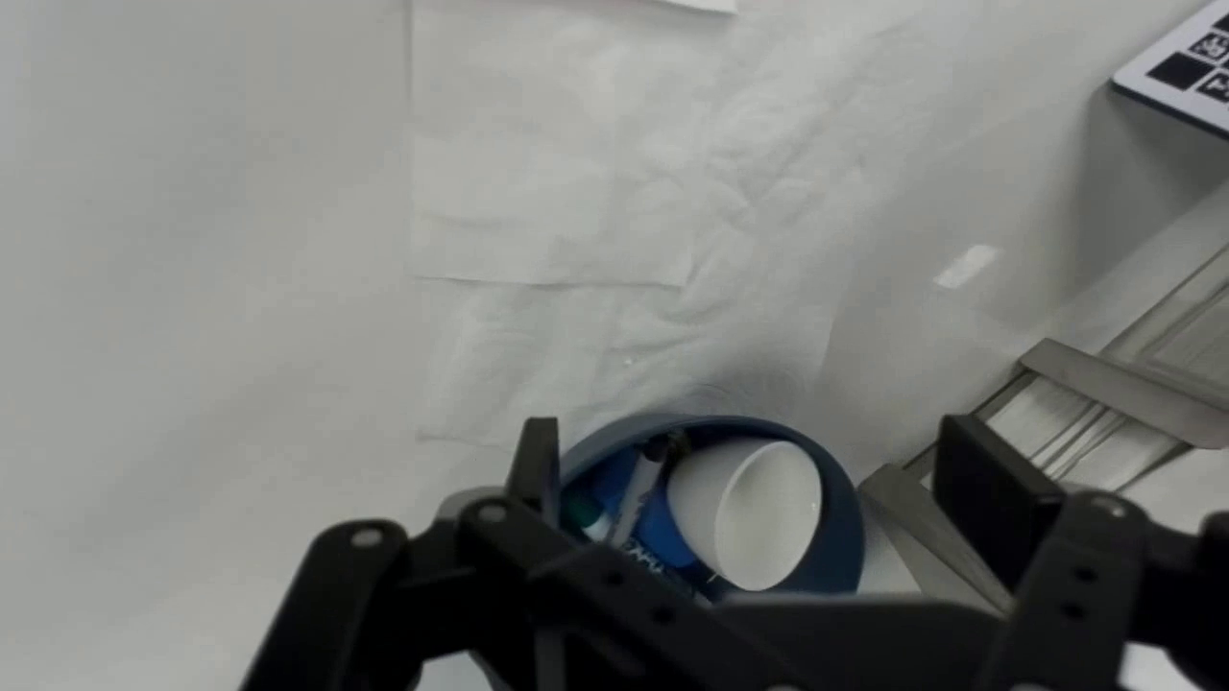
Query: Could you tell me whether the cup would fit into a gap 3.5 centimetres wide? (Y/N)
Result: N
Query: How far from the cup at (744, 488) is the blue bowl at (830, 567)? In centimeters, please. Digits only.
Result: 7.8
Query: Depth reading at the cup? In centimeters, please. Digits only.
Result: 28.6
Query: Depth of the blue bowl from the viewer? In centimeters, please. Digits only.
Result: 32.9
